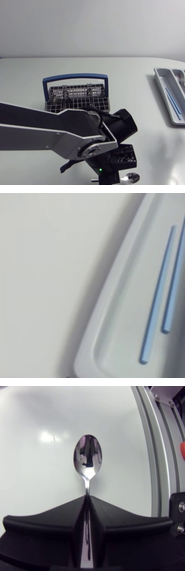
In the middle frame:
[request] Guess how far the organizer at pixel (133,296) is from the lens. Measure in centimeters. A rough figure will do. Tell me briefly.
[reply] The camera sees the organizer at pixel (133,296) at a depth of 26cm.
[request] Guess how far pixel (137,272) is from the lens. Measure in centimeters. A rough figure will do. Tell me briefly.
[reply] The camera sees pixel (137,272) at a depth of 27cm.
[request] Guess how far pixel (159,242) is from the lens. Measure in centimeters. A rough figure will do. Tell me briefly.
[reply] The camera sees pixel (159,242) at a depth of 30cm.
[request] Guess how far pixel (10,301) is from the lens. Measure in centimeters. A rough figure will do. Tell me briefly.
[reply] The camera sees pixel (10,301) at a depth of 25cm.
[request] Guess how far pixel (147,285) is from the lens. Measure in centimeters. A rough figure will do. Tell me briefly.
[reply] The camera sees pixel (147,285) at a depth of 26cm.
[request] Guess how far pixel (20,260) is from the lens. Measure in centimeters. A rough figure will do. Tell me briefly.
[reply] The camera sees pixel (20,260) at a depth of 27cm.
